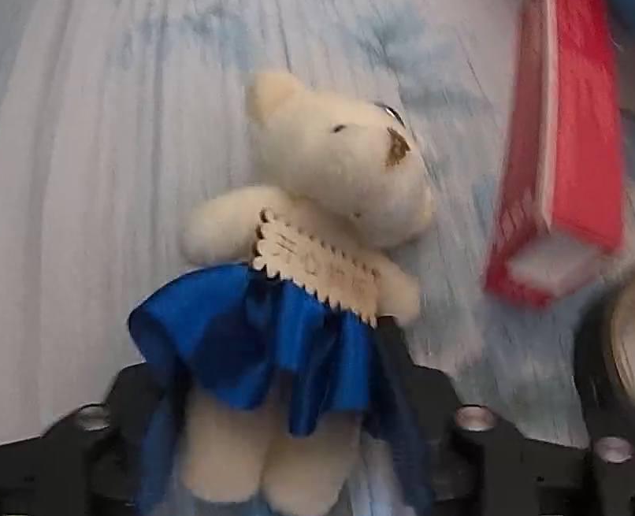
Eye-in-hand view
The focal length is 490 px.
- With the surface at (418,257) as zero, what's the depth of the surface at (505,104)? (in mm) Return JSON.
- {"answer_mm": 28}
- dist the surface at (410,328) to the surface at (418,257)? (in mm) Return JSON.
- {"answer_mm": 22}
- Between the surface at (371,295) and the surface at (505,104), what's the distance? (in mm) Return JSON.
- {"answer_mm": 110}
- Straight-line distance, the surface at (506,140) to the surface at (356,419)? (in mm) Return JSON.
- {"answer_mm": 116}
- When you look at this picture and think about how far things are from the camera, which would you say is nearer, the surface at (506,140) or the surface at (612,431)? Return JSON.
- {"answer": "surface at (612,431)"}
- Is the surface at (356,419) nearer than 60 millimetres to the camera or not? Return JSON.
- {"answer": false}
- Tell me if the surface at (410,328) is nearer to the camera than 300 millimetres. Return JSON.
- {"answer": true}
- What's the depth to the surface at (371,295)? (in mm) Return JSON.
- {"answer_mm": 111}
